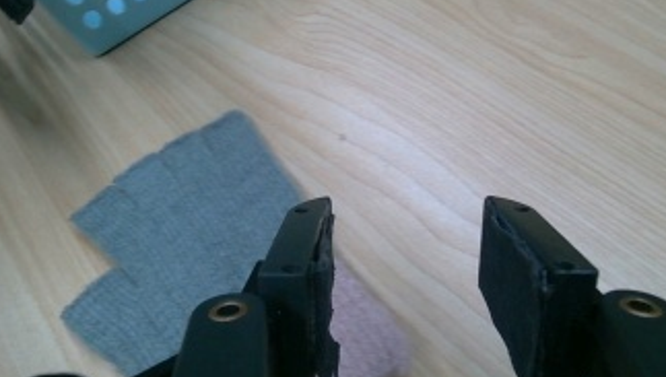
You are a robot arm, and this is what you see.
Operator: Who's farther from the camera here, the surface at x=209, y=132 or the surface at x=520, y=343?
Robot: surface at x=209, y=132
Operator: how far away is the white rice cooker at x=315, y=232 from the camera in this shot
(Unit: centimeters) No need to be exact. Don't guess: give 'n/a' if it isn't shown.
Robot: n/a
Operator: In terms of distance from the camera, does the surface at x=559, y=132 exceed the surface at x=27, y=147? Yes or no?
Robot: no
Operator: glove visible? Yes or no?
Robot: yes
